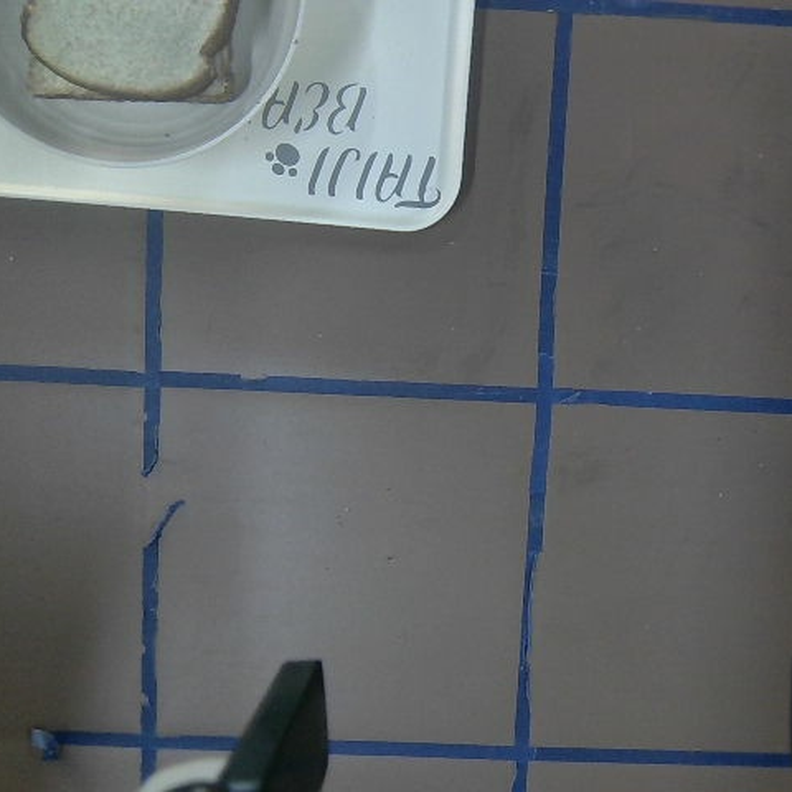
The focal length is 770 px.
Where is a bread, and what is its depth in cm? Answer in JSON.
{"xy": [147, 50], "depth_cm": 41.9}
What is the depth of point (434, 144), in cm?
46.7
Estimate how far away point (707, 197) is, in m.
0.476
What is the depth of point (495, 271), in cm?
47.7
